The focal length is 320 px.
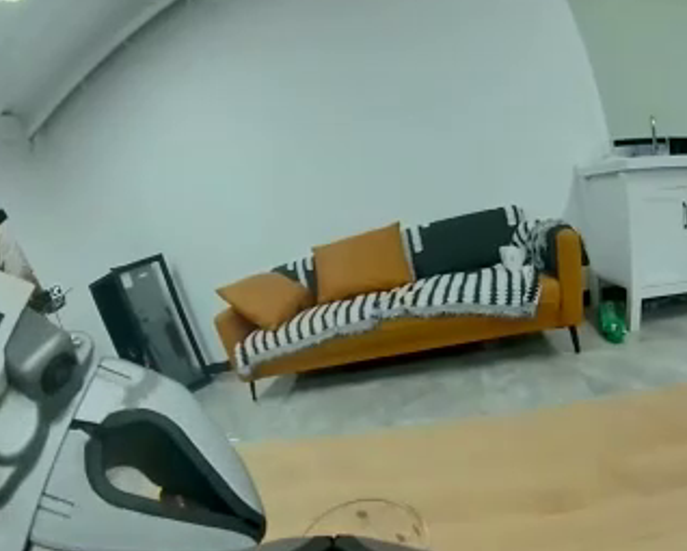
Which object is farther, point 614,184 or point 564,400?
point 614,184

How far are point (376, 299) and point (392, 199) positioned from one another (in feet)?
2.242

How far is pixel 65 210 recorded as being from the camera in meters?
2.595

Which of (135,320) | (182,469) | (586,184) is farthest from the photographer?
(135,320)

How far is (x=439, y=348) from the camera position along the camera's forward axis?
1.650 metres

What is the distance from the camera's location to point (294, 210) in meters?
2.075

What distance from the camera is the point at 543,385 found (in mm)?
1072

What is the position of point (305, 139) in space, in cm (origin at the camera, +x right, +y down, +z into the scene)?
(-21.8, -82.0, 198.8)

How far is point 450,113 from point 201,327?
2195mm

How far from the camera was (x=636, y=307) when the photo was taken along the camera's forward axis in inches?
49.31

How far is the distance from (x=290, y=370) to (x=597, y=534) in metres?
1.450

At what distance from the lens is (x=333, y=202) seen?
2009 mm

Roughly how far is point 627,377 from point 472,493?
1179mm

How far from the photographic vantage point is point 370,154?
6.270 ft

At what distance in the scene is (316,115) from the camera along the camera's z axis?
194.5cm

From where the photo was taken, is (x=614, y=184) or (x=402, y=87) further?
(x=402, y=87)

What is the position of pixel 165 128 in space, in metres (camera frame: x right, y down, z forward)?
(-1.234, -1.109, 2.202)
